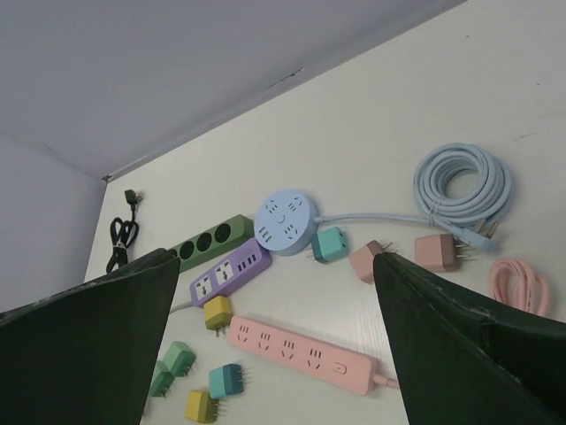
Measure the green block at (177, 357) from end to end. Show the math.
True size: about 4.7 cm
Opposite edges: (167, 352), (191, 366)
Size in pixels = sqrt((191 - 167)^2 + (366 - 352)^2) = 28 px
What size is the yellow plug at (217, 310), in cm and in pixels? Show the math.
True size: about 5.3 cm
Opposite edges: (217, 297), (219, 329)
Size in pixels = sqrt((219 - 217)^2 + (329 - 297)^2) = 32 px
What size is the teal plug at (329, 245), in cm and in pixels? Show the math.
True size: about 4.9 cm
Opposite edges: (313, 251), (345, 240)
Size in pixels = sqrt((345 - 313)^2 + (251 - 240)^2) = 34 px
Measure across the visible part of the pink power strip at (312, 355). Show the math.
True size: about 4.5 cm
Opposite edges: (305, 373), (318, 340)
Size in pixels = sqrt((318 - 305)^2 + (373 - 340)^2) = 35 px
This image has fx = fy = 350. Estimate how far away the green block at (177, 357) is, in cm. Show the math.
Depth = focal length * true size / size in pixels = 350 * 4.7 / 28 = 58.8 cm
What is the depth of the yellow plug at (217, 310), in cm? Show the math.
Depth = focal length * true size / size in pixels = 350 * 5.3 / 32 = 58.0 cm
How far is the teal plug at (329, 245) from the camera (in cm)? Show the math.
Depth = focal length * true size / size in pixels = 350 * 4.9 / 34 = 50.4 cm
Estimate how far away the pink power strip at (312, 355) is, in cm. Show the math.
Depth = focal length * true size / size in pixels = 350 * 4.5 / 35 = 45.0 cm
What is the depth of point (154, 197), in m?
0.85
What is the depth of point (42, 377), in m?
0.07
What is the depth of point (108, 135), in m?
0.90
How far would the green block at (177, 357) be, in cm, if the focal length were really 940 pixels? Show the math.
Depth = focal length * true size / size in pixels = 940 * 4.7 / 28 = 157.8 cm
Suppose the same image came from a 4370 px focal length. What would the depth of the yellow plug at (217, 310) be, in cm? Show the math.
Depth = focal length * true size / size in pixels = 4370 * 5.3 / 32 = 723.8 cm
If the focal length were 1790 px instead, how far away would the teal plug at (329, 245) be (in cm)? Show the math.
Depth = focal length * true size / size in pixels = 1790 * 4.9 / 34 = 258.0 cm
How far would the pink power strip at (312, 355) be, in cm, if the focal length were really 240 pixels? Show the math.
Depth = focal length * true size / size in pixels = 240 * 4.5 / 35 = 30.9 cm
